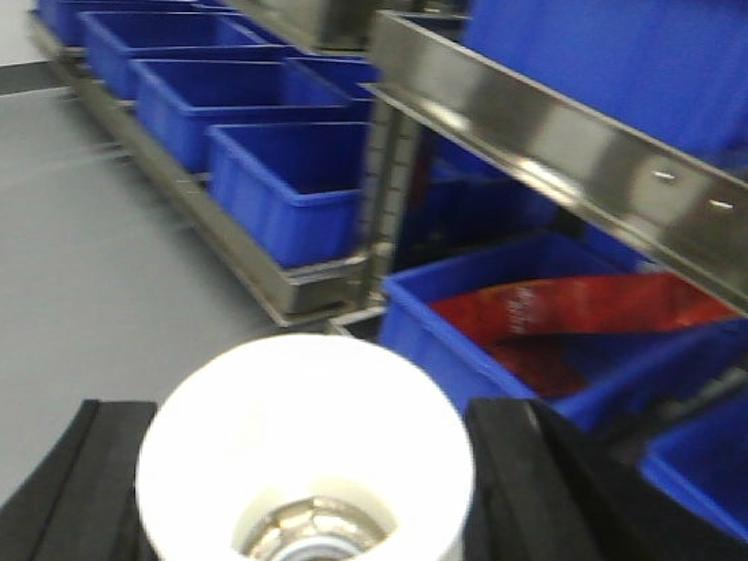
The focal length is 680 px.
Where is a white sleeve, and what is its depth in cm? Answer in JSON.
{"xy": [304, 442], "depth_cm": 10.8}
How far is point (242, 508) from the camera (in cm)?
9.7
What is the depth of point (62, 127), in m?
2.462
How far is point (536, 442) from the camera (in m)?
0.105
